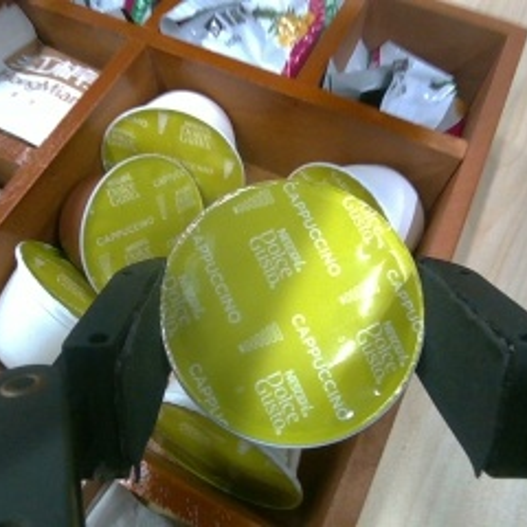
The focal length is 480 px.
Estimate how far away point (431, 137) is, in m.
0.16
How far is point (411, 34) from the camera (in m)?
0.19
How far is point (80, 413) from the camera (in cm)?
7.0
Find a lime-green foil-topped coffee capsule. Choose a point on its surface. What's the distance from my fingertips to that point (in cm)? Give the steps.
Where the fingertips would meet: at (286, 295), depth ≈ 11.4 cm
Lime-green foil-topped coffee capsule: at (293, 299), depth ≈ 8.4 cm
Forward = object depth - fingertip depth = 8.4 - 11.4 = -3.0 cm
Right of the fingertips ≈ -0.1 cm
Down from the fingertips ≈ -0.1 cm
Straight-line distance = √(forward² + right² + down²) = √((-3.0)² + (-0.1)² + (-0.1)²) = 3.0 cm
